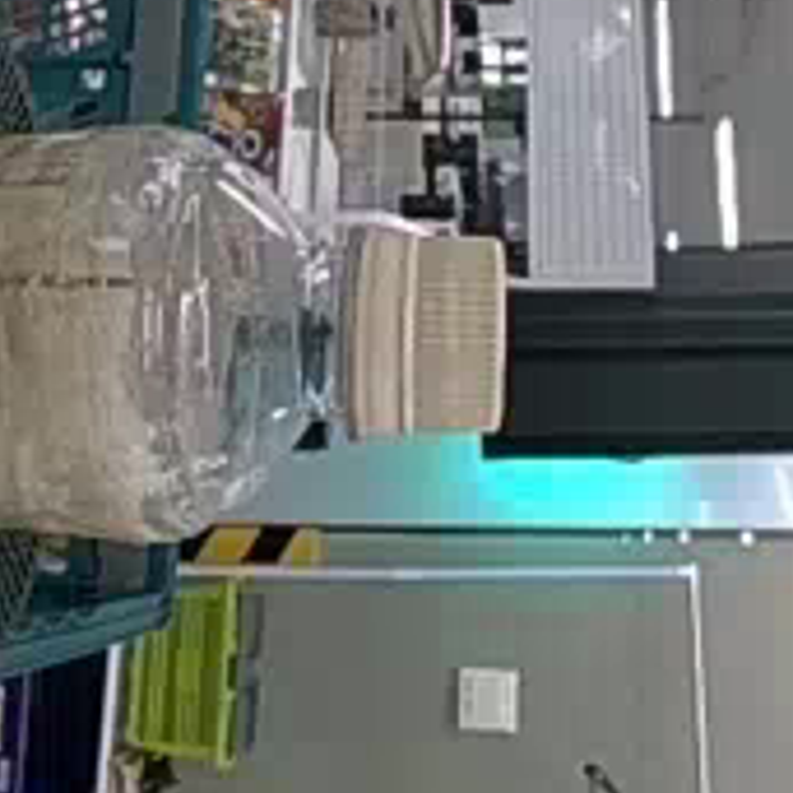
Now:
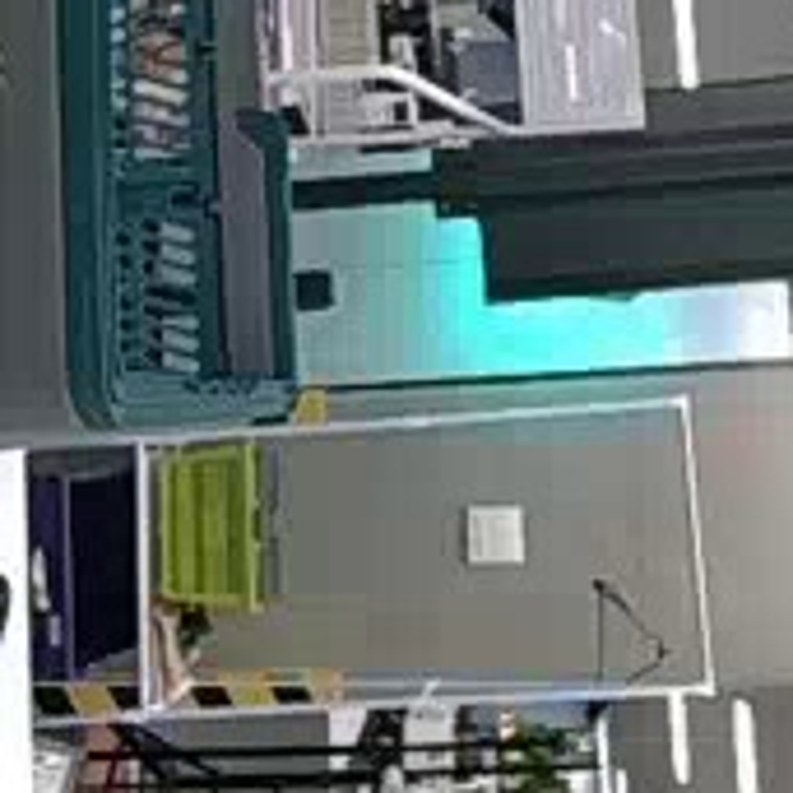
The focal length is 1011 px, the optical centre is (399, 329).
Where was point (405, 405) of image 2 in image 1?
[406, 553]
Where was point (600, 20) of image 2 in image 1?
[613, 178]
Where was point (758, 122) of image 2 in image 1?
[773, 290]
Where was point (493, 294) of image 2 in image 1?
[490, 449]
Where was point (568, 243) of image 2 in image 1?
[569, 402]
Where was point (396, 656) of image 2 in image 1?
out of view
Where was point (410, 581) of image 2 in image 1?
[394, 744]
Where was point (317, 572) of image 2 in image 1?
[297, 725]
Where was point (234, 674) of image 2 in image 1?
out of view
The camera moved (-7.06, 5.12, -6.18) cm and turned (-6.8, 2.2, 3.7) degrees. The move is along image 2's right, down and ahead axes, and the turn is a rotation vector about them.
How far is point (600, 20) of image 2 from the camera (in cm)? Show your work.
In image 1: (613, 178)
Lens distortion: small
Corrected for the turn = (613, 178) rotated by (6.8, -2.2, -3.7) degrees = (563, 42)
Disparity in x = 563 − 600 = -37 px
Pixels from centre = 563 − 399 = 164 px
Depth = (focal length × move right − pixels from centre × move ahead) / disparity = (1011 × (-7.06) − 164 × (-6.18)) / (-37) = (-7137.66 − (-1013.52)) / (-37) = -6124.14 / (-37) = 165.5 cm
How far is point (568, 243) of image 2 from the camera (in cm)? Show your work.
In image 1: (569, 402)
Lens distortion: small
Corrected for the turn = (569, 402) rotated by (6.8, -2.2, -3.7) degrees = (530, 272)
Disparity in x = 530 − 568 = -38 px
Pixels from centre = 530 − 399 = 131 px
Depth = (focal length × move right − pixels from centre × move ahead) / disparity = (1011 × (-7.06) − 131 × (-6.18)) / (-38) = (-7137.66 − (-809.58)) / (-38) = -6328.08 / (-38) = 166.5 cm
